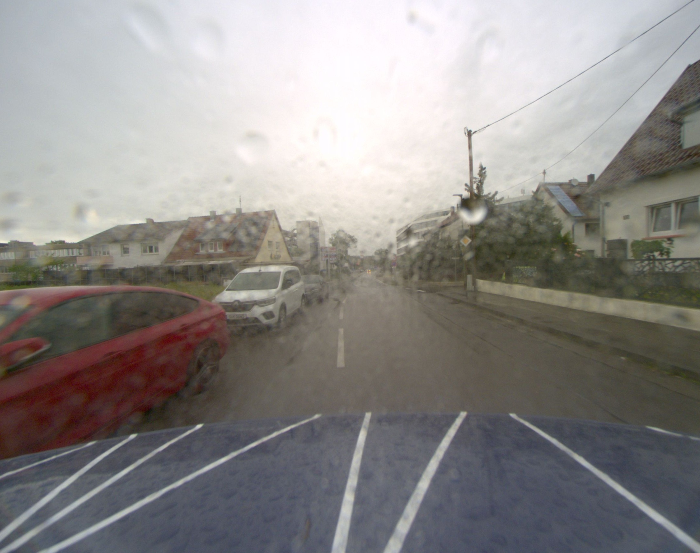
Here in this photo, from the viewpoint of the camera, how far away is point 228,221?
36.2 metres

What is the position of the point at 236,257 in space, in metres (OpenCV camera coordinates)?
(-12.11, -2.06, 31.42)

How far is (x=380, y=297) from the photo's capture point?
1644cm

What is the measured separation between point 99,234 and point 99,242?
3.32m

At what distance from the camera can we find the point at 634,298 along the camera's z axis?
7.74 m

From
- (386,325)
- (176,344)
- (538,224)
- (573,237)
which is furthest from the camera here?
(573,237)

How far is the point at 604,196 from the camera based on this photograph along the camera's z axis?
11437mm

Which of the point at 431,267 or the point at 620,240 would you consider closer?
the point at 620,240

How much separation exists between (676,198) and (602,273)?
4.99 meters

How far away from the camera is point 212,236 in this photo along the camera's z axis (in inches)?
1325

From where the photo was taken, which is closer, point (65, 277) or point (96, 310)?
point (96, 310)

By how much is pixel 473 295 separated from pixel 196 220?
118 feet

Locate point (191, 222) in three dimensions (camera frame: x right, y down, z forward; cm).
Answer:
(-2018, -693, 3771)

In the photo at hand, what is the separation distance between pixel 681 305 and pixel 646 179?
5433mm

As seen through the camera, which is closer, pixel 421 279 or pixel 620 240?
pixel 620 240

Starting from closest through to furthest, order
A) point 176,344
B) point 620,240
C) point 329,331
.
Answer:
point 176,344
point 329,331
point 620,240

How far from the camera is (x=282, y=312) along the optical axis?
811cm

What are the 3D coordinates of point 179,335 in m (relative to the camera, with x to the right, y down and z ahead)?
(-2.07, 0.72, 3.62)

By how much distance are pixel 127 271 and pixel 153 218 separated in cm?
1134

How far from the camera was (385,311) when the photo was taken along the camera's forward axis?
435 inches

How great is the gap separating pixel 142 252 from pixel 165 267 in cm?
812

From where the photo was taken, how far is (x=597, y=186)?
11.5 m

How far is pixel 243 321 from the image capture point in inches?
282
